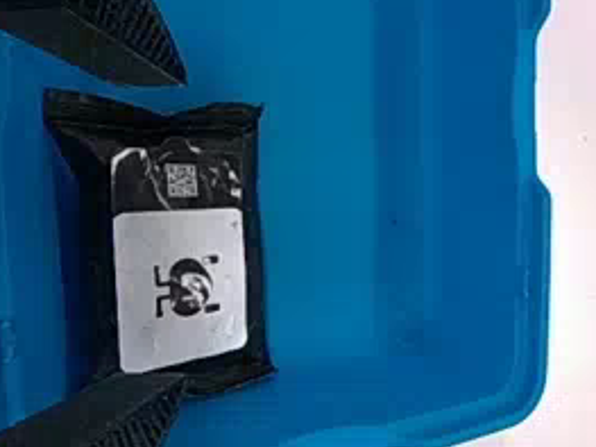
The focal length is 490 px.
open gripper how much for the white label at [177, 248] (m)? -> 0.054
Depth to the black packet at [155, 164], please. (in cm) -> 19.8
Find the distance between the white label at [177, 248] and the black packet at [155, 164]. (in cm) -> 3.6
